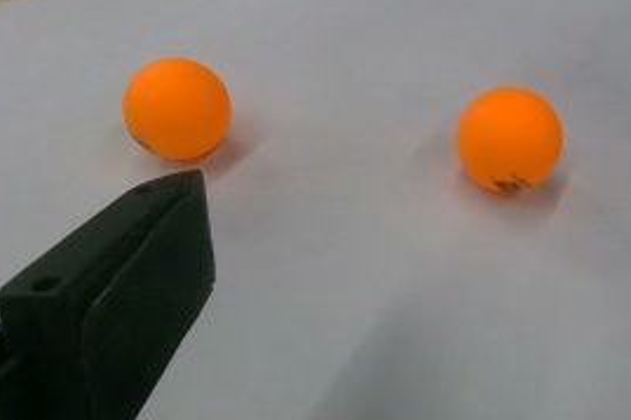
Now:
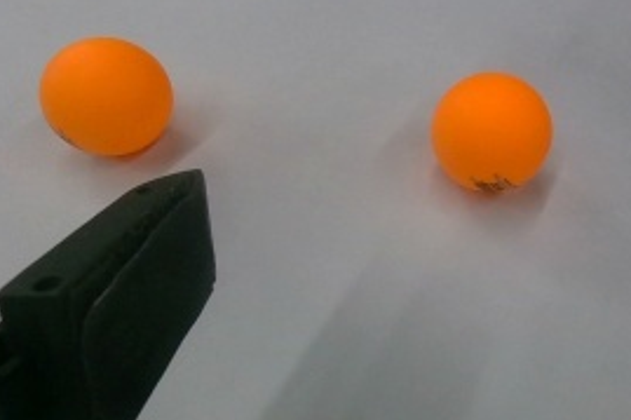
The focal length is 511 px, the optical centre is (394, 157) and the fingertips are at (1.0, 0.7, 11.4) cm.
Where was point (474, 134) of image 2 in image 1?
[494, 138]
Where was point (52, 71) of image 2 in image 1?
[134, 86]
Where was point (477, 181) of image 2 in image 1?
[496, 181]
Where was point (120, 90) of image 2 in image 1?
[190, 102]
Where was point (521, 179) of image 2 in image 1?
[536, 179]
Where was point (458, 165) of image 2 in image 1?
[479, 167]
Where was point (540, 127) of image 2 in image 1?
[553, 135]
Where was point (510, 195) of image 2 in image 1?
[526, 196]
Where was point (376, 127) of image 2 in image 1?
[406, 138]
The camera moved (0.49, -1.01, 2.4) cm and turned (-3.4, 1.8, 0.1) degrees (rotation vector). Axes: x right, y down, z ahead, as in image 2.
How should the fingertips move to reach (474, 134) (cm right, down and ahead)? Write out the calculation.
Same point in image 1: (494, 138)
Lens distortion: small
Corrected for the turn = (494, 138) rotated by (3.4, -1.8, -0.1) degrees = (478, 108)
Disparity in y = 108 - 134 = -26 px
Pixels from centre = 108 - 157 = -49 px
Depth = (focal length · move down - pixels from centre · move ahead) / disparity = (511 · (-1.01) - (-49) · 2.4) / (-26) = (-516.11 - (-117.6)) / (-26) = -398.51 / (-26) = 15.3 cm
Right of the camera = (x - centre x) · depth / focal length = (474 - 394) · 15.3 / 511 = 2.4 cm
Down from the camera = (y - centre y) · depth / focal length = (134 - 157) · 15.3 / 511 = -0.7 cm
From the fingertips = (right, down, depth) - fingertips = (2.4, -0.7, 15.3) - (1.0, 0.7, 11.4) = (1.4, -1.4, 3.9) cm
If I closed now, would that point be between the fingertips? no
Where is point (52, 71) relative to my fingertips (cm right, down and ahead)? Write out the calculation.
Same point in image 1: (134, 86)
Lens distortion: small
Corrected for the turn = (134, 86) rotated by (3.4, -1.8, -0.1) degrees = (111, 54)
Disparity in x = 111 - 52 = 59 px
Pixels from centre = 111 - 394 = -283 px
Depth = (focal length · move right - pixels from centre · move ahead) / disparity = (511 · 0.49 - (-283) · 2.4) / 59 = (250.39 - (-679.2)) / 59 = 929.59 / 59 = 15.8 cm
Right of the camera = (x - centre x) · depth / focal length = (52 - 394) · 15.8 / 511 = -10.6 cm
Down from the camera = (y - centre y) · depth / focal length = (71 - 157) · 15.8 / 511 = -2.7 cm
From the fingertips = (right, down, depth) - fingertips = (-10.6, -2.7, 15.8) - (1.0, 0.7, 11.4) = (-11.6, -3.4, 4.4) cm
If I closed now, would that point be between the fingertips? no
